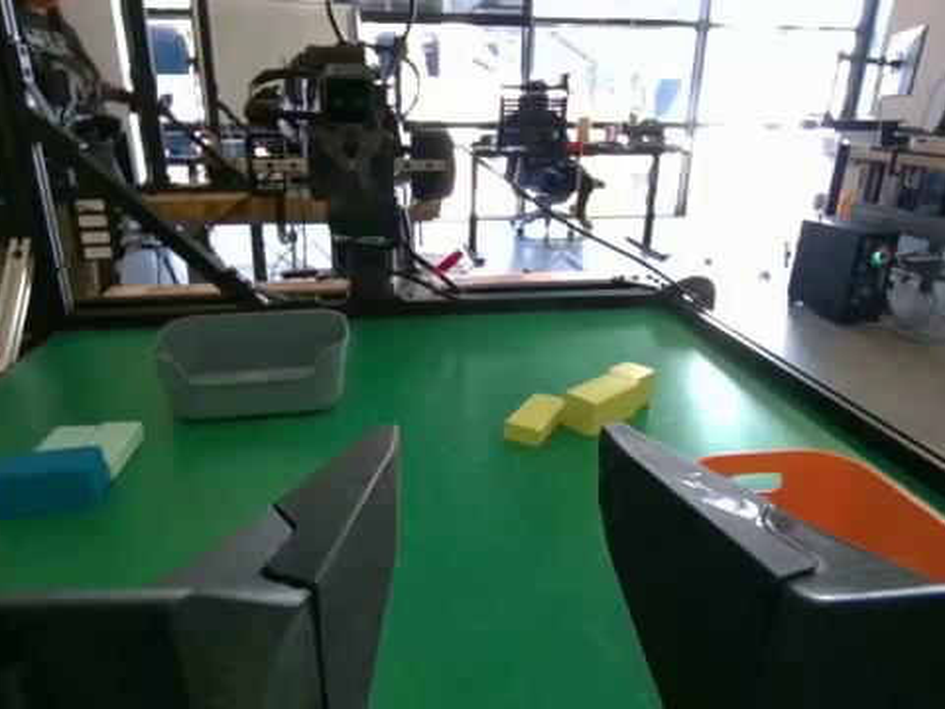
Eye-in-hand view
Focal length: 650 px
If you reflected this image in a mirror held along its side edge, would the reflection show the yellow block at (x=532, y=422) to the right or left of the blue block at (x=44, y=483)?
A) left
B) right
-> A) left
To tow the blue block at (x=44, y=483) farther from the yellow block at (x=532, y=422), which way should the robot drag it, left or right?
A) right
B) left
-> B) left
